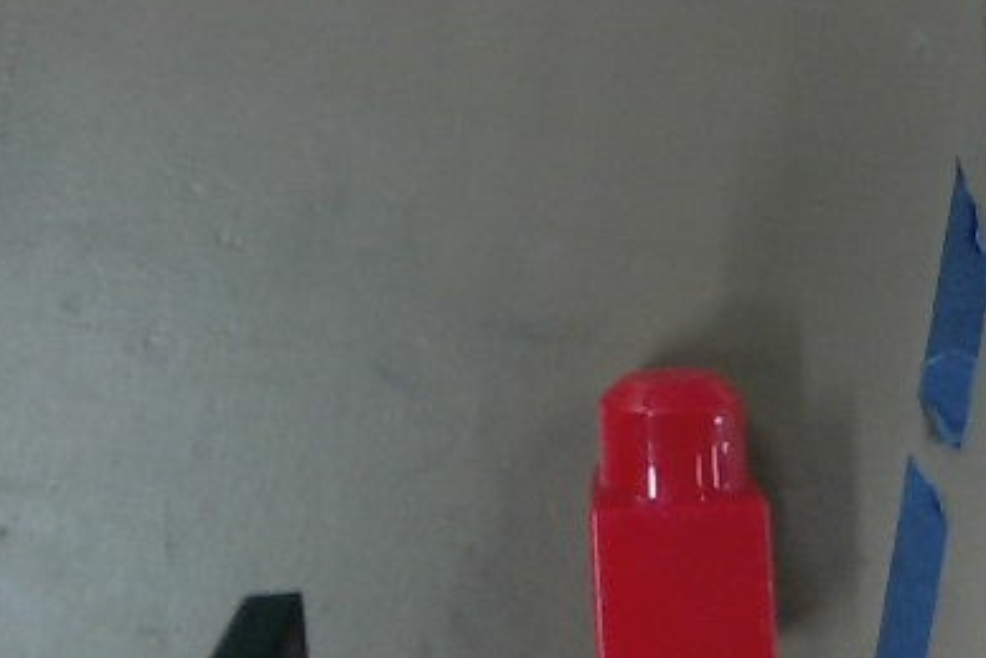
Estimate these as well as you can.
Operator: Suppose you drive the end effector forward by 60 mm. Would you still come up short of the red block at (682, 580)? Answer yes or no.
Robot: No.
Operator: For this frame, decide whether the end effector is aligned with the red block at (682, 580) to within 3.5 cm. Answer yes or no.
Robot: Yes.
